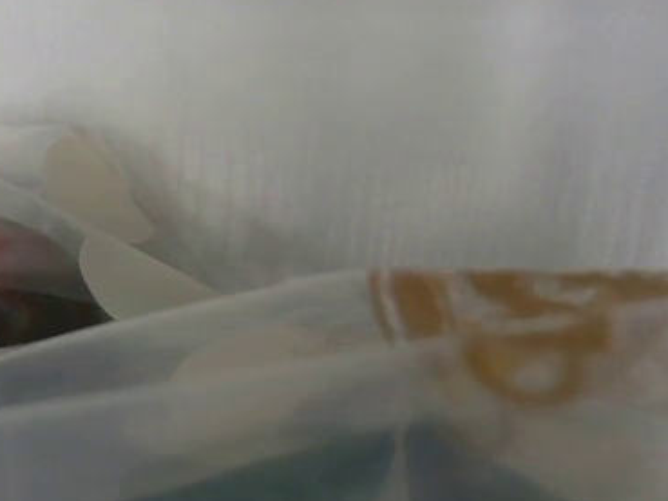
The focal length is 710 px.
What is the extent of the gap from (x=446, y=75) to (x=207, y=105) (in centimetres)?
5.3

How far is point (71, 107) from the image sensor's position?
0.174 meters

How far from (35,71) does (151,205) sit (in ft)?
0.150

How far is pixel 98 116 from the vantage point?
6.76 inches

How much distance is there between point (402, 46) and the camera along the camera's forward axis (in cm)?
15.0

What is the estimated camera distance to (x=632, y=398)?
0.136m

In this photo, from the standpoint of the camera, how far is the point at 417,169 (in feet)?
0.494

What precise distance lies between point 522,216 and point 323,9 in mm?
60

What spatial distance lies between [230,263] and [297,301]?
2.0 cm

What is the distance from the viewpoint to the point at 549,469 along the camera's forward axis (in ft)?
0.449

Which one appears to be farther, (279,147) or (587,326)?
(279,147)

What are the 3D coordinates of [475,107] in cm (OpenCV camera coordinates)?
(2.8, -2.8, 14.7)

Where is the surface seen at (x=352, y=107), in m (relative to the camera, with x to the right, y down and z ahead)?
(0.004, -0.030, 0.154)

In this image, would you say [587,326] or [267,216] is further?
[267,216]

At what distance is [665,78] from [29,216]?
0.430ft

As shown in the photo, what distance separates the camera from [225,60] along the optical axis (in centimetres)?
16.2

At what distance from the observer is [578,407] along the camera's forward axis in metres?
0.136

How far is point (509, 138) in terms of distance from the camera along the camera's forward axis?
0.145 m

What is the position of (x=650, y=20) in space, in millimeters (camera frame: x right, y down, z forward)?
(58, -42, 137)

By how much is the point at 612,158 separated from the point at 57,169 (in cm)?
12.1

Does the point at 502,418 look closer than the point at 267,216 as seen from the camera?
Yes
